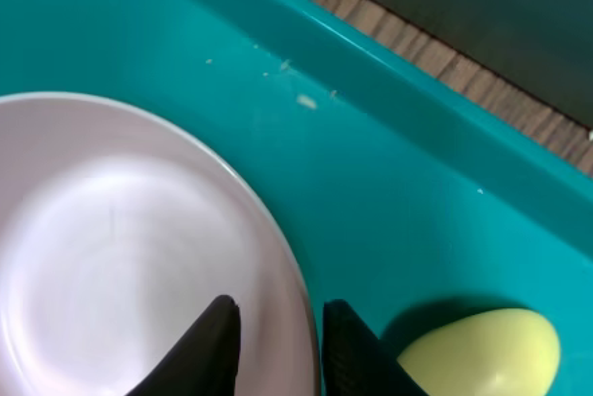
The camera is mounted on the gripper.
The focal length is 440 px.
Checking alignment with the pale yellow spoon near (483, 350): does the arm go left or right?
Right.
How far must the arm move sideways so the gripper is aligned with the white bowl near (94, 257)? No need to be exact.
Left by 0.05 m.
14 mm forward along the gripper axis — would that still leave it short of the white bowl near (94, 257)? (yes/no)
Yes.
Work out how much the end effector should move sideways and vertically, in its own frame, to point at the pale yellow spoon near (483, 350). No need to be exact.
Right by 0.06 m and down by 0.03 m.
